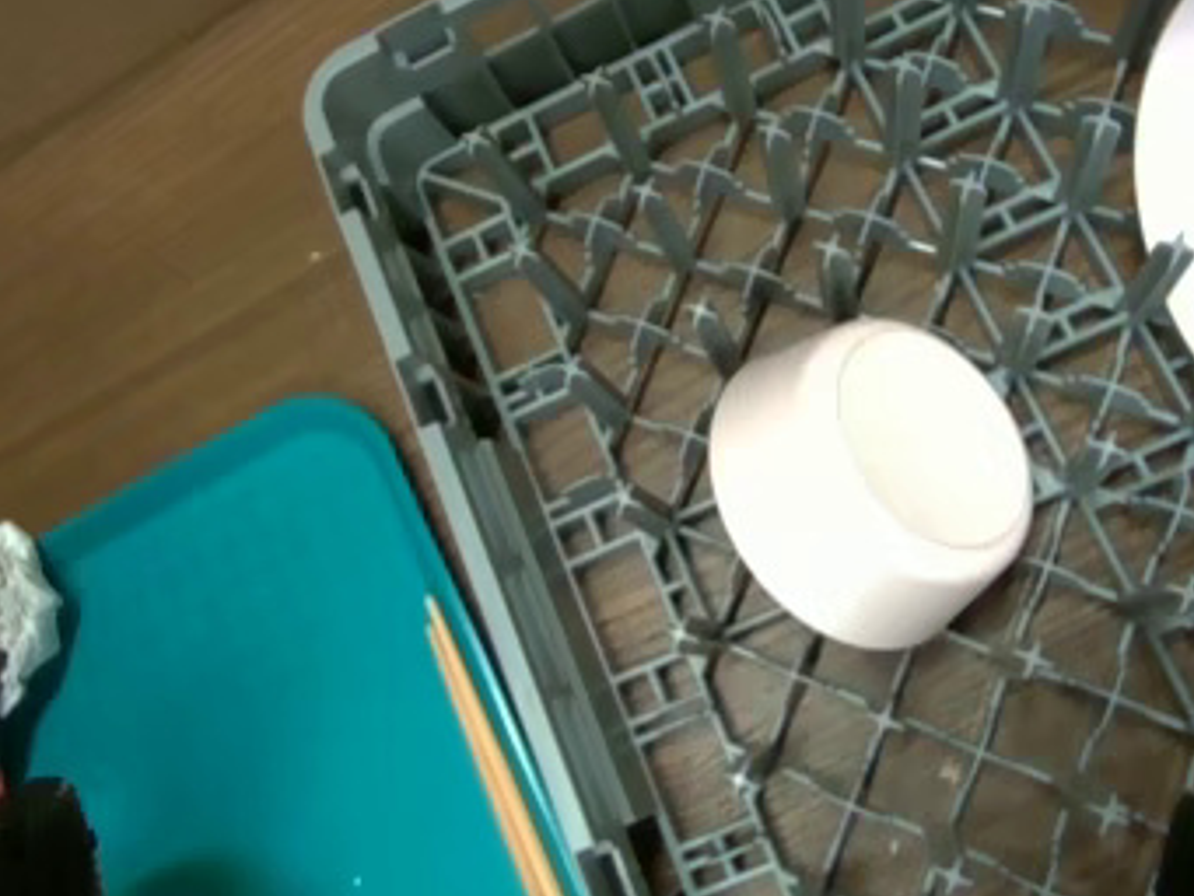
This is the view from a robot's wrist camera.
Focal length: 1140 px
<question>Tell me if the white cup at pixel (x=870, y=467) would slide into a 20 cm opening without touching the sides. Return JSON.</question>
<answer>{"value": true}</answer>
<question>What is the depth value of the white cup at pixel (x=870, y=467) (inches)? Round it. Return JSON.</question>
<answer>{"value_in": 14}</answer>
